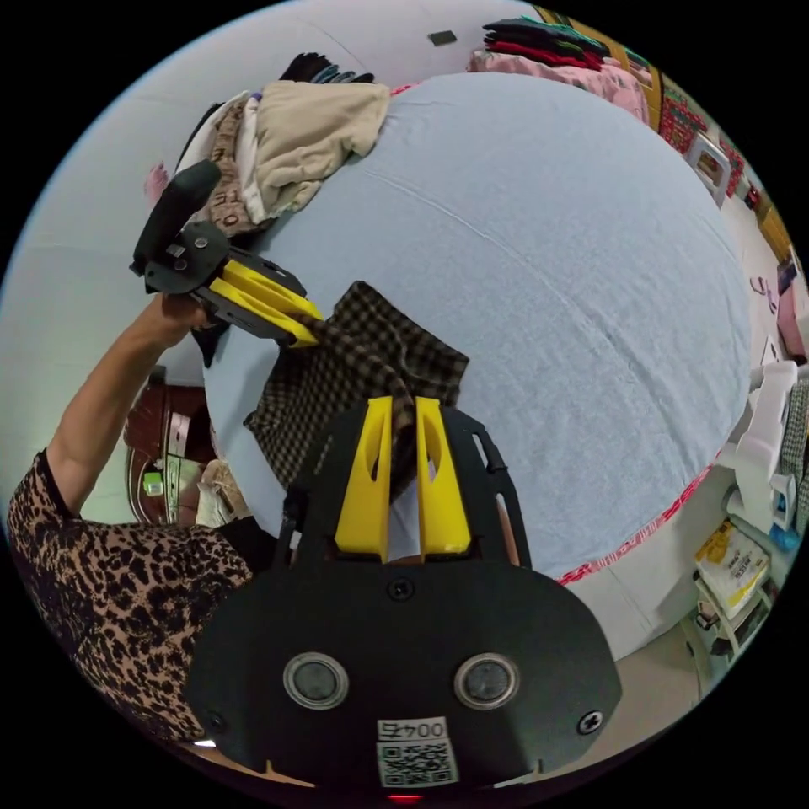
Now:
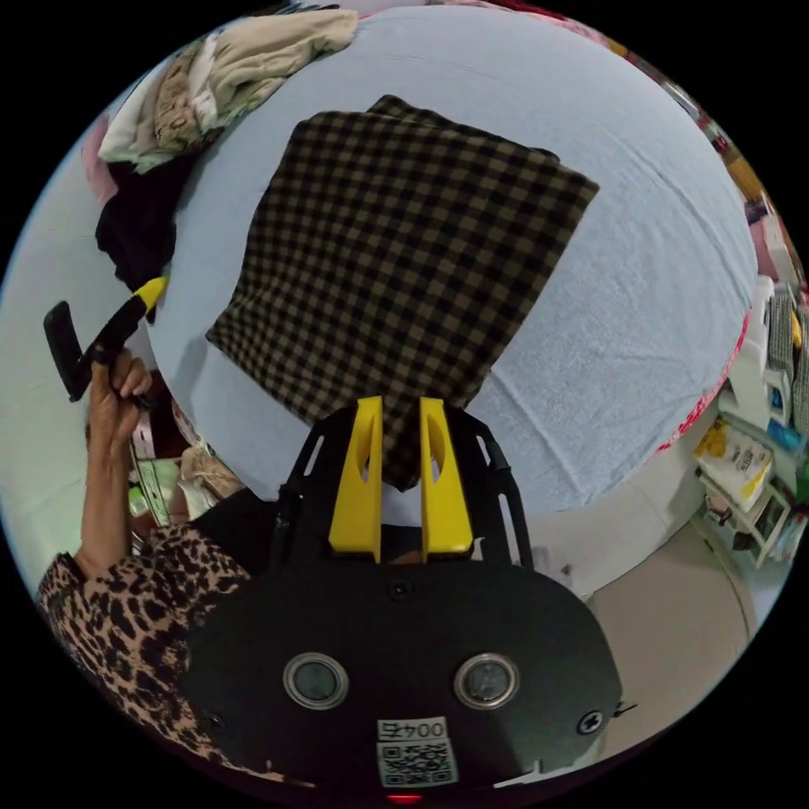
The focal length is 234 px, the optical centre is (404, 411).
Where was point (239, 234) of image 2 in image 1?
[274, 348]
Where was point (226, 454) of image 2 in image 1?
[244, 489]
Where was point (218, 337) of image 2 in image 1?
[252, 425]
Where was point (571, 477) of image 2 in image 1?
hidden
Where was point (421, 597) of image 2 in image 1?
on the gripper
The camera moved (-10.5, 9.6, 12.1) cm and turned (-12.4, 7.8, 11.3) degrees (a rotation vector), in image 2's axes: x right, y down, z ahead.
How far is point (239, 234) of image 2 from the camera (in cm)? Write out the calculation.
Match in image 1: (274, 348)
Lens distortion: too large to triangulate
Depth: about 21.8 cm
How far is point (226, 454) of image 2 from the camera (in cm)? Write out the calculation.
Match in image 1: (244, 489)
Lens distortion: too large to triangulate
Depth: about 35.5 cm
